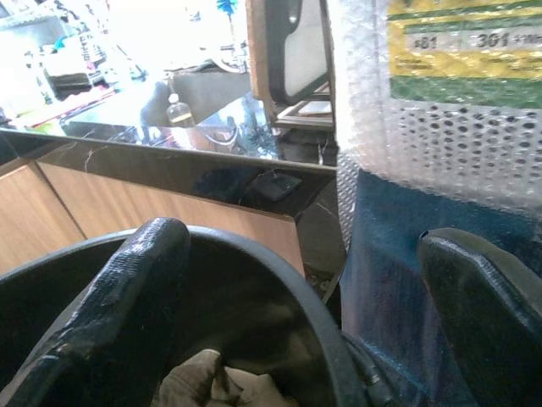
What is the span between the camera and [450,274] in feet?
0.274

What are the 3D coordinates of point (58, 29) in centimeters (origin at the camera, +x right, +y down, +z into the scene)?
(-84.1, -68.3, 132.7)

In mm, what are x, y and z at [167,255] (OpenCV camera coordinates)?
(-25, 12, 79)

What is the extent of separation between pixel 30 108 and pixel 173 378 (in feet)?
4.260

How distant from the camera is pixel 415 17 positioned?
0.171 metres

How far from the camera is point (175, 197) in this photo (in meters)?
0.746

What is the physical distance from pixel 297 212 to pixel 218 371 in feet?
0.854

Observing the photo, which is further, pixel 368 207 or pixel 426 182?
pixel 368 207

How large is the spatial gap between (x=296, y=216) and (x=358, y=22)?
0.340 meters

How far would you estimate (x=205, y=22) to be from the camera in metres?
1.020

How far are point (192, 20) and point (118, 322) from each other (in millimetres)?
1165

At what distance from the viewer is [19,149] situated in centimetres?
108.6

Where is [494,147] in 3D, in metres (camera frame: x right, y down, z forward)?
(0.121, -0.031, 0.187)

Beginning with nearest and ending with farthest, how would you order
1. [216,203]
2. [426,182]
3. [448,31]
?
[448,31] < [426,182] < [216,203]

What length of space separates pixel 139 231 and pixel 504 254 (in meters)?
0.084

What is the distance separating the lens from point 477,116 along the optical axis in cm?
18.3

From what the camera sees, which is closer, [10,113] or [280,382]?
[280,382]

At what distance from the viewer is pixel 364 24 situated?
199mm

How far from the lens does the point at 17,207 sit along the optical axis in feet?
3.727

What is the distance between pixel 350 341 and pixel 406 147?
144 mm

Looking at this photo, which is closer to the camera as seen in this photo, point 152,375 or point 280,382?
point 152,375

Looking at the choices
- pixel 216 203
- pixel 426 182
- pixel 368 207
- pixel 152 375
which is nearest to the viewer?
pixel 152 375

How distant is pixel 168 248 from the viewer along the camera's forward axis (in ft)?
0.267
